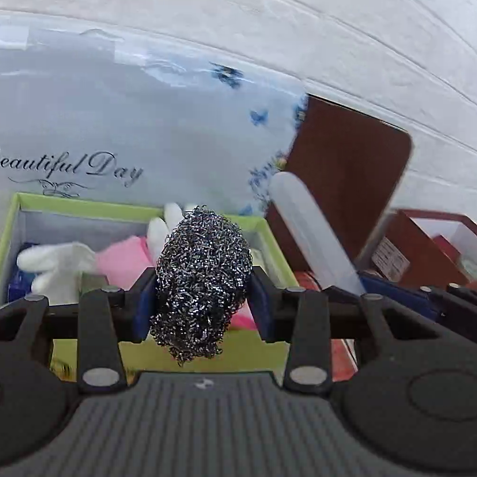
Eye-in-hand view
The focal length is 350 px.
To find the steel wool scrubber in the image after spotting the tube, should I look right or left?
Left.
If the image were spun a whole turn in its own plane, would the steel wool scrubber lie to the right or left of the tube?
Left.
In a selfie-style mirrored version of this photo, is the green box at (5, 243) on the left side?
No.
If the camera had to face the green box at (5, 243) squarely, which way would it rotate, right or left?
Left.
